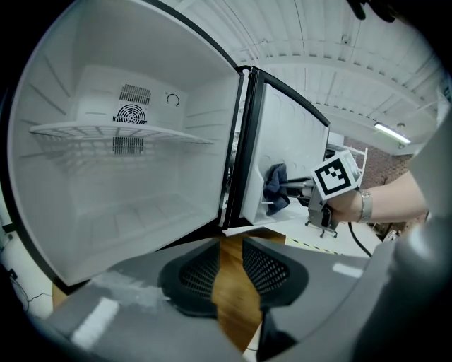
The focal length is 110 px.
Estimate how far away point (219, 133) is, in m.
0.26
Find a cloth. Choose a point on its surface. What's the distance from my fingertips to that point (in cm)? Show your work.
Where the fingertips would meet: at (237, 233), depth: about 11.0 cm
Cloth: at (276, 187), depth: about 26.0 cm
Ahead = object depth - fingertip depth = 26.0 - 11.0 = 15.0 cm
Right of the fingertips: about 11.2 cm
Down from the fingertips: about -4.4 cm
Straight-line distance = sqrt(ahead^2 + right^2 + down^2) = sqrt(15.0^2 + 11.2^2 + (-4.4)^2) = 19.2 cm
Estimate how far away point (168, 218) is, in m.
0.25
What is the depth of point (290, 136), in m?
0.29
